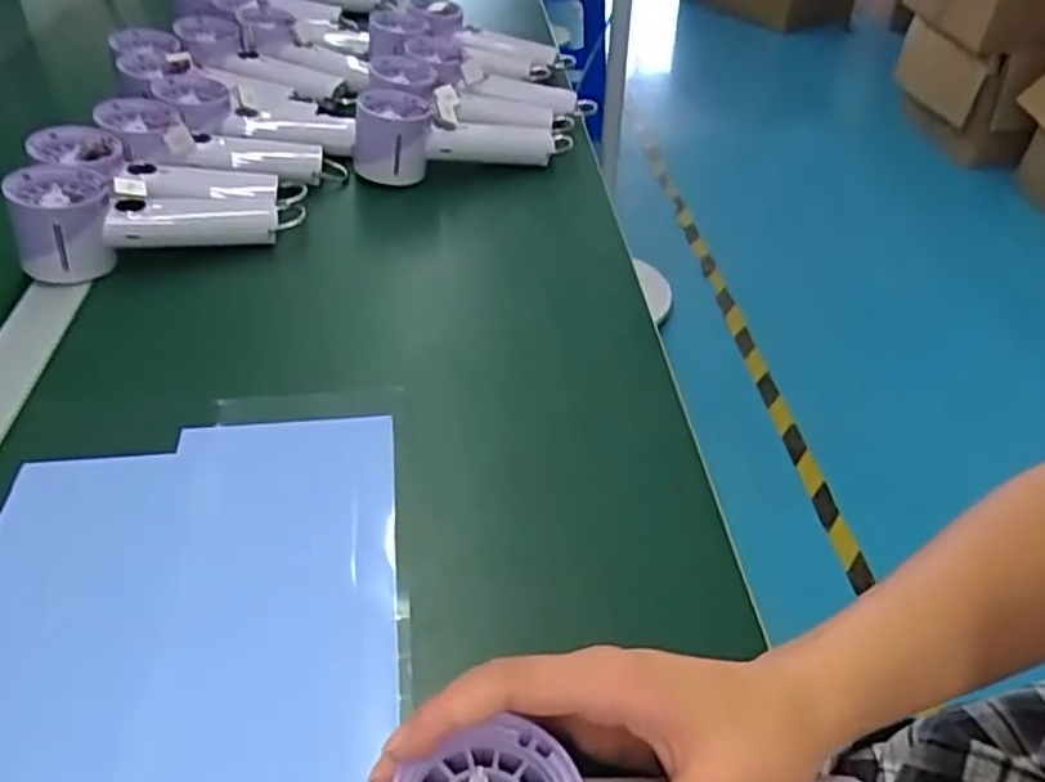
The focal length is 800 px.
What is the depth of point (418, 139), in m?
0.69
